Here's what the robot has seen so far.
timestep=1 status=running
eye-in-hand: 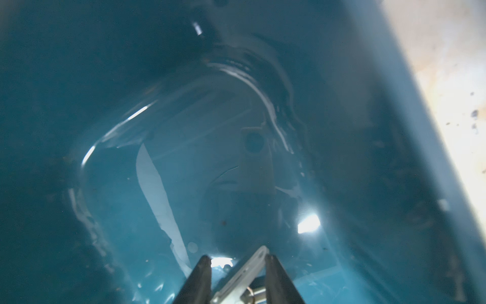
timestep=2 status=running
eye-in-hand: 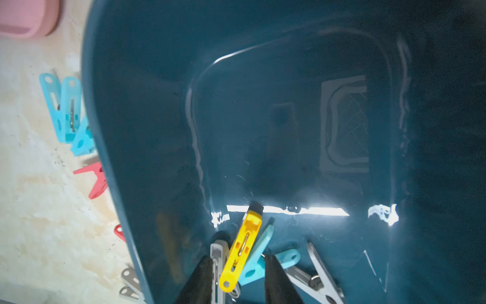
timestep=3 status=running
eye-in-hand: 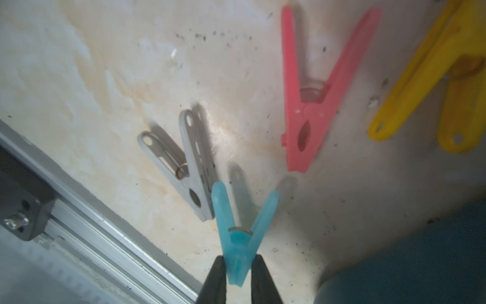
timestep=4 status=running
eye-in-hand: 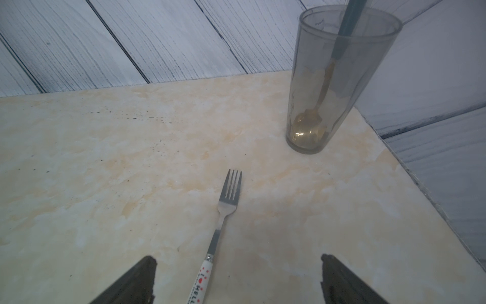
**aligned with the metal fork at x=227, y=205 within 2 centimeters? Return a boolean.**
False

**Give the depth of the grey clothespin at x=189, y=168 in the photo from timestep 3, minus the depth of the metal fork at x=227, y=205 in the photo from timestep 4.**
-11.2 centimeters

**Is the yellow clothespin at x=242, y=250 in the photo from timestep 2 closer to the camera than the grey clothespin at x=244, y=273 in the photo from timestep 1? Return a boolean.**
False

